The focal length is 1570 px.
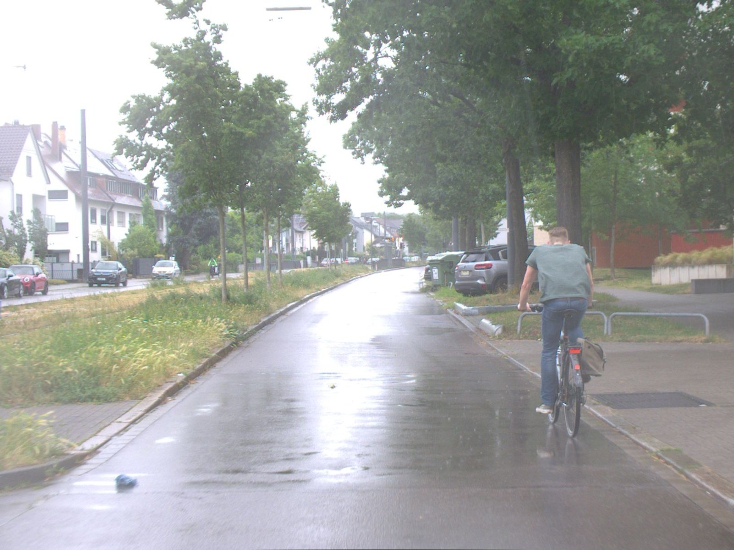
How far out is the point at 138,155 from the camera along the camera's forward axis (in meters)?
35.4

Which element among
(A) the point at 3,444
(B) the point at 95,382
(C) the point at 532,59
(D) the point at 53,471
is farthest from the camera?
(C) the point at 532,59

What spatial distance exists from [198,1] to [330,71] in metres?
6.86

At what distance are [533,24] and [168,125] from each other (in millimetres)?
8816

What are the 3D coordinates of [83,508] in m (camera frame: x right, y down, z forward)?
(-1.71, 1.40, 9.50)

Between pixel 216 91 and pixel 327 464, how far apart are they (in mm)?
23914

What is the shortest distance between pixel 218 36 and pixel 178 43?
35.9 inches

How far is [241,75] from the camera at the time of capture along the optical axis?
35434 mm

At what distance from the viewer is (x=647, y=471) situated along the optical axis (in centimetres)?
1072

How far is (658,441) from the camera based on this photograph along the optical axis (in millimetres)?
12166

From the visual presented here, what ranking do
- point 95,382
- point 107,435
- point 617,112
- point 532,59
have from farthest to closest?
point 532,59 > point 617,112 > point 95,382 > point 107,435

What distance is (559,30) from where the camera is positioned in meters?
26.6

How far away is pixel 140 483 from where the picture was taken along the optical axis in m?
10.2

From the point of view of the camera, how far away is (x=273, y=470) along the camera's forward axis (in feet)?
35.9

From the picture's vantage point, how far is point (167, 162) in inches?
1419

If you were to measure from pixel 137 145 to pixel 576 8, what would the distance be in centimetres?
1223

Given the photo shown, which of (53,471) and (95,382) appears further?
(95,382)

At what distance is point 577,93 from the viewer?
29.8 metres

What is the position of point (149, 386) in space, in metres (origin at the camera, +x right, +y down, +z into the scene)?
(-2.34, 1.19, 16.93)

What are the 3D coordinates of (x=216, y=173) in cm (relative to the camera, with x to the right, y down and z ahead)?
(-340, -229, 3550)

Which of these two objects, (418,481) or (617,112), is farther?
(617,112)

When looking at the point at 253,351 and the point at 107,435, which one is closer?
the point at 107,435

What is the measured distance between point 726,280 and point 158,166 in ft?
55.3
